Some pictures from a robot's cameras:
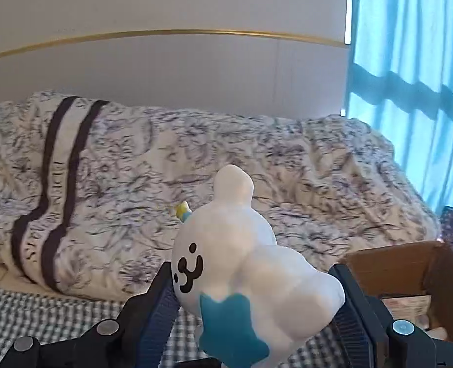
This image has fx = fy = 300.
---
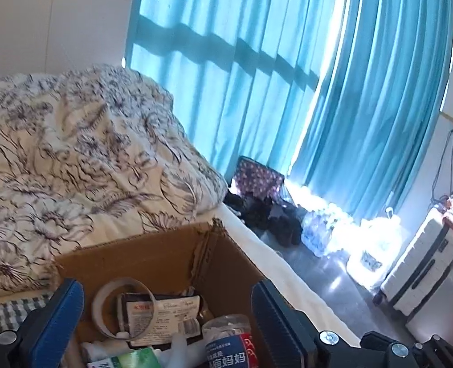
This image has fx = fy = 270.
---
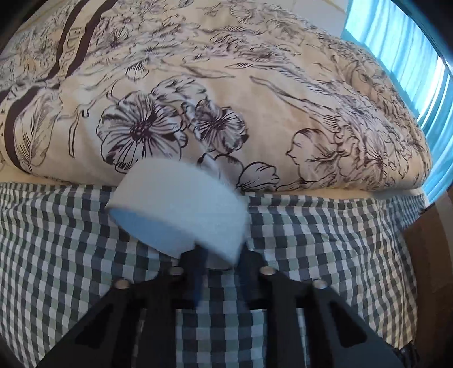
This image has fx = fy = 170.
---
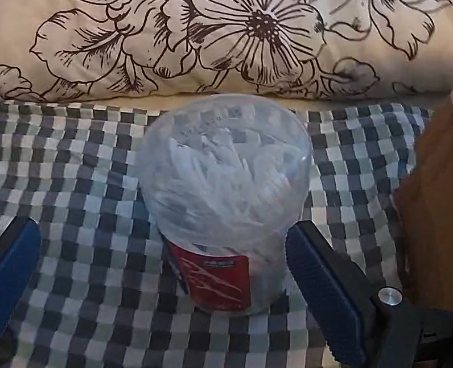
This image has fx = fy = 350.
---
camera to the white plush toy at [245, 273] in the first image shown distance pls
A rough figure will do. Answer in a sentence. Measured from the camera, the white plush toy at [245, 273] in the first image shown is 83 mm away.
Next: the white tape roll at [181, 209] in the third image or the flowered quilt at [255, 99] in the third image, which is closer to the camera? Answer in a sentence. Depth-wise, of the white tape roll at [181, 209] in the third image and the flowered quilt at [255, 99] in the third image, the nearer is the white tape roll.
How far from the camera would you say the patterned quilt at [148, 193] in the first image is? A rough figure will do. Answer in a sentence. The camera depth at the patterned quilt at [148, 193] in the first image is 756 mm.
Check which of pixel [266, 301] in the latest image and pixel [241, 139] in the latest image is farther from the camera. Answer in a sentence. As for pixel [266, 301] in the latest image and pixel [241, 139] in the latest image, the farther away is pixel [266, 301] in the latest image.
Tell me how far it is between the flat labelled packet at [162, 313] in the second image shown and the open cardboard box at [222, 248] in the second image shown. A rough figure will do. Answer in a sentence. distance from the flat labelled packet at [162, 313] in the second image shown to the open cardboard box at [222, 248] in the second image shown is roughly 117 mm
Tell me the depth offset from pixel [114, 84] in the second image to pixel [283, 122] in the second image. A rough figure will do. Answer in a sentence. Relative to pixel [114, 84] in the second image, pixel [283, 122] in the second image is further back by 1379 mm.
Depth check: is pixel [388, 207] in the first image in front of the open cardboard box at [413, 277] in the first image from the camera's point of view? No
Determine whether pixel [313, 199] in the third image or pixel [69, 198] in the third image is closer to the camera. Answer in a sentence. From the camera's viewpoint, the closer of pixel [313, 199] in the third image and pixel [69, 198] in the third image is pixel [69, 198] in the third image.
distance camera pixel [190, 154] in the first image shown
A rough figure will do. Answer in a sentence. The z-distance from the camera to pixel [190, 154] in the first image shown is 815 mm.
